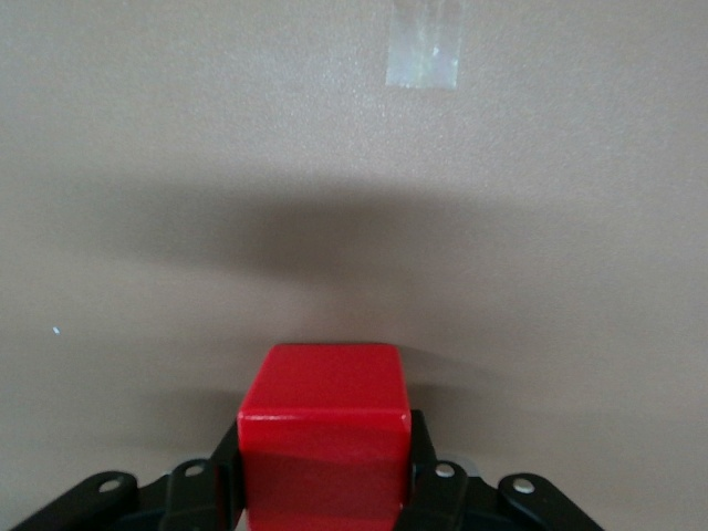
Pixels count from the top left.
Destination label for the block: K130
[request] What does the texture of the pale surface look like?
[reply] Finely speckled, slightly grainy
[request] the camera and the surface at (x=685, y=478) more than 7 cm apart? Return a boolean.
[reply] True
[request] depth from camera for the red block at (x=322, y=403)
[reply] Roughly 12.7 cm
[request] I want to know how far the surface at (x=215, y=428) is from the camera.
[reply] Roughly 17.6 cm
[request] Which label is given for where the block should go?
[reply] The block should go to K130.
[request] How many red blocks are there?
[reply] One
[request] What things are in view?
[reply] A red block, black gripper fingers, a piece of clear tape and a pale surface
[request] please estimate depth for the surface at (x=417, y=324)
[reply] Roughly 16.4 cm
